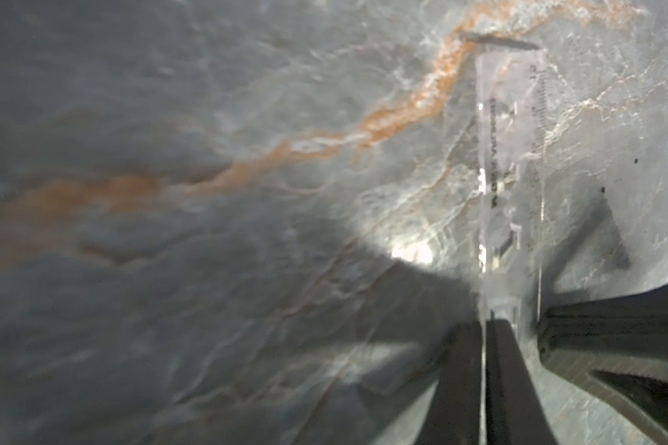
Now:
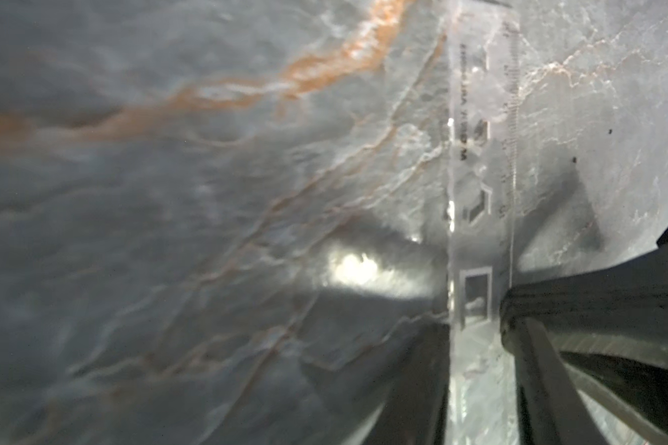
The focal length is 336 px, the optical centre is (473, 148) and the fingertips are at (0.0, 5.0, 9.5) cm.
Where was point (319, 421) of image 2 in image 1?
[371, 442]
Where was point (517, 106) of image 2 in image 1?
[553, 142]
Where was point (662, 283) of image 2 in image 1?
out of view
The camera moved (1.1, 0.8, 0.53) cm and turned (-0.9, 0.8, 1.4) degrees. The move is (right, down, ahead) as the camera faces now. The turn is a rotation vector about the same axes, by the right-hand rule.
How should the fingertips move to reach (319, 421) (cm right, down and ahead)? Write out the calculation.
In image 1: (371, 442)
Lens distortion: small
Without the rotation = (371, 442) rotated by (0.9, -0.8, -1.4) degrees = (374, 436)
Disparity in x = 374 - 319 = 55 px
Pixels from centre = 374 - 473 = -99 px
Depth = (focal length * move right - pixels from centre * move ahead) / disparity = (336 * 1.1 - (-99) * 0.53) / 55 = (369.6 - (-52.47)) / 55 = 422.07 / 55 = 7.7 cm
Right of the camera: about -3.5 cm
Down from the camera: about 5.9 cm
From the fingertips = (right, down, depth) - fingertips = (-3.5, 5.9, 7.7) - (0.0, 5.0, 9.5) = (-3.5, 0.9, -1.8) cm
If I closed now, would that point be between the fingertips? maybe
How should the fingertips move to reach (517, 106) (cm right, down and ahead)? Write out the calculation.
In image 1: (553, 142)
Lens distortion: small
Without the rotation = (553, 142) rotated by (0.9, -0.8, -1.4) degrees = (548, 135)
Disparity in x = 548 - 517 = 31 px
Pixels from centre = 548 - 473 = 75 px
Depth = (focal length * move right - pixels from centre * move ahead) / disparity = (336 * 1.1 - 75 * 0.53) / 31 = (369.6 - 39.75) / 31 = 329.85 / 31 = 10.6 cm
Right of the camera = (x - centre x) * depth / focal length = (517 - 473) * 10.6 / 336 = 1.4 cm
Down from the camera = (y - centre y) * depth / focal length = (106 - 148) * 10.6 / 336 = -1.3 cm
From the fingertips = (right, down, depth) - fingertips = (1.4, -1.3, 10.6) - (0.0, 5.0, 9.5) = (1.4, -6.3, 1.1) cm
If I closed now, would that point be between the fingertips? no
